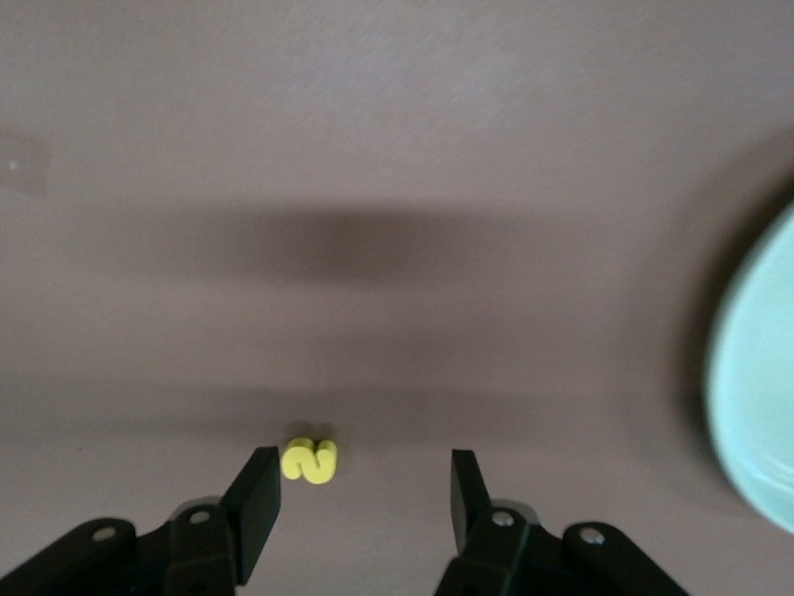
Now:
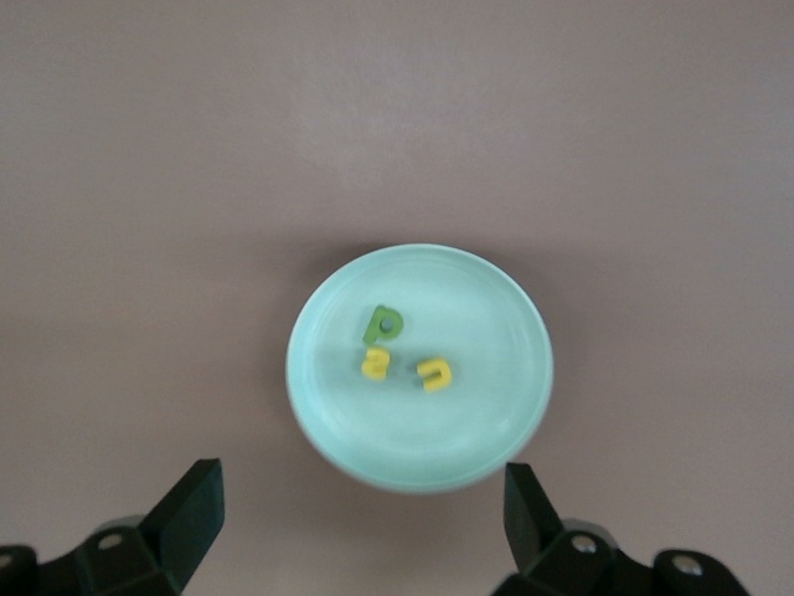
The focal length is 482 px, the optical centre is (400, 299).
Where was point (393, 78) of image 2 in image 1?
out of view
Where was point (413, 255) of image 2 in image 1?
out of view
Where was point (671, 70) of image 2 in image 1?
out of view
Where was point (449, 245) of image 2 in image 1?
out of view
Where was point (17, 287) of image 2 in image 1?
[184, 214]
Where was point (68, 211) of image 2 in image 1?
[292, 54]
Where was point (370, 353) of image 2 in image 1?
out of view
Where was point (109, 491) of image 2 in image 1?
[327, 563]
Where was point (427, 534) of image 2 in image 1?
out of view
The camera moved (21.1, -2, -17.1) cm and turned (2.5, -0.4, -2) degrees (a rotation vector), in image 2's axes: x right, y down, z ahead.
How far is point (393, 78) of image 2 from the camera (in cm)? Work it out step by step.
Match in image 1: out of view, so can't triangulate
Depth ≈ 32.9 cm
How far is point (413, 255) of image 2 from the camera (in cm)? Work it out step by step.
Match in image 1: out of view, so can't triangulate
Depth ≈ 34.5 cm
